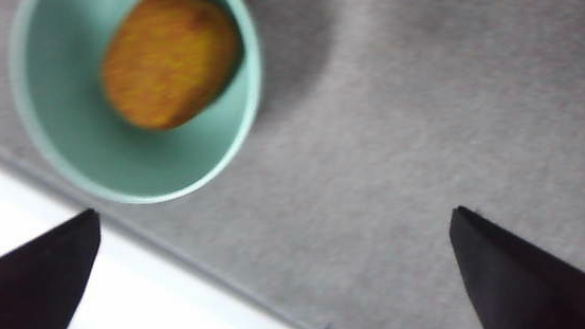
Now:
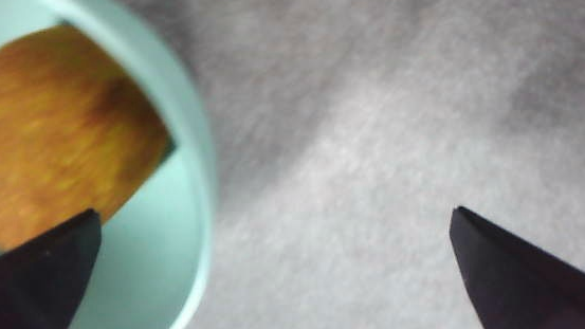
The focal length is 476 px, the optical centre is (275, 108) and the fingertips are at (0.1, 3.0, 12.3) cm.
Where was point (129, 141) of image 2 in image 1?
[213, 41]
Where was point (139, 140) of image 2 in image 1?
[219, 42]
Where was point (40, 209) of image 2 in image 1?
[161, 83]
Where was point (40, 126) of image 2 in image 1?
[164, 30]
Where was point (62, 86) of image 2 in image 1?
[177, 8]
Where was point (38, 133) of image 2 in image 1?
[163, 34]
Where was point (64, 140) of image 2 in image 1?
[176, 38]
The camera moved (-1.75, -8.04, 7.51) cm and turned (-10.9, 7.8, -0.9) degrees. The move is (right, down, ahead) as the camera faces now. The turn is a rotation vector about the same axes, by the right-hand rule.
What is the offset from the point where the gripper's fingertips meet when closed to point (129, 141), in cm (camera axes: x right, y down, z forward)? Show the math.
Same point in image 1: (213, 41)
Lens distortion: small
Corrected for the turn = (213, 41) rotated by (10.9, -7.8, 0.9) degrees = (143, -60)
Parallax in y = -60 − 141 = -201 px
Pixels from centre = -60 − 108 = -168 px
Depth = (focal length × move down − pixels from centre × move ahead) / parallax = (476 × (-8.04) − (-168) × 7.51) / (-201) = (-3827.04 − (-1261.68)) / (-201) = -2565.36 / (-201) = 12.8 cm
Right of the camera = (x − centre x) × depth / focal length = (129 − 275) × 12.8 / 476 = -3.9 cm
Down from the camera = (y − centre y) × depth / focal length = (141 − 108) × 12.8 / 476 = 0.9 cm
From the fingertips = (right, down, depth) − fingertips = (-3.9, 0.9, 12.8) − (0.1, 3.0, 12.3) = (-4.0, -2.1, 0.5) cm
Between the fingers? maybe
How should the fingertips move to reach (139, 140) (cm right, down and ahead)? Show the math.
Same point in image 1: (219, 42)
Lens distortion: small
Corrected for the turn = (219, 42) rotated by (10.9, -7.8, 0.9) degrees = (149, -59)
Parallax in y = -59 − 140 = -199 px
Pixels from centre = -59 − 108 = -167 px
Depth = (focal length × move down − pixels from centre × move ahead) / parallax = (476 × (-8.04) − (-167) × 7.51) / (-199) = (-3827.04 − (-1254.17)) / (-199) = -2572.87 / (-199) = 12.9 cm
Right of the camera = (x − centre x) × depth / focal length = (139 − 275) × 12.9 / 476 = -3.7 cm
Down from the camera = (y − centre y) × depth / focal length = (140 − 108) × 12.9 / 476 = 0.9 cm
From the fingertips = (right, down, depth) − fingertips = (-3.7, 0.9, 12.9) − (0.1, 3.0, 12.3) = (-3.8, -2.1, 0.6) cm
Between the fingers? maybe
